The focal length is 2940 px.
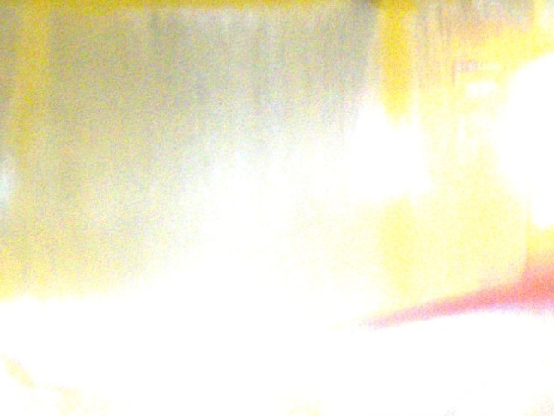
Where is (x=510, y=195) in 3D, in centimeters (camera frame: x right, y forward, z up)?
(65, 821, 4)

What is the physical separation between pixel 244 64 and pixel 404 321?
0.84 m

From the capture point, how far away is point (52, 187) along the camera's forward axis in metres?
8.08

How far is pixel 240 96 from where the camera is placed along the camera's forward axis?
811cm

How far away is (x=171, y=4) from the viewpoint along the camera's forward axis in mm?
8081

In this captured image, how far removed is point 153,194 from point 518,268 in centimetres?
104

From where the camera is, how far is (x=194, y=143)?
8.08 metres

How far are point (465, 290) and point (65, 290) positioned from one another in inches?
43.7

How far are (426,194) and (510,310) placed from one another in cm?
40

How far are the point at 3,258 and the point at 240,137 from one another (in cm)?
73

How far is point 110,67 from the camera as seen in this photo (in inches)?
317

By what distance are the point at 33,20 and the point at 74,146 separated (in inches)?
14.3

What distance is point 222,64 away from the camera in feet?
26.6

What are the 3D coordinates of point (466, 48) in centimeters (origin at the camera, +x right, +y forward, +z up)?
(53, 816, 44)

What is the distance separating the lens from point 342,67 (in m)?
8.10

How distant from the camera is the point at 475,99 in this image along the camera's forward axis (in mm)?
8167

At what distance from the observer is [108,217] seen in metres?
8.09

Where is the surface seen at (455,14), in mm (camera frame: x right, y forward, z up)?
(496, 8173, 534)
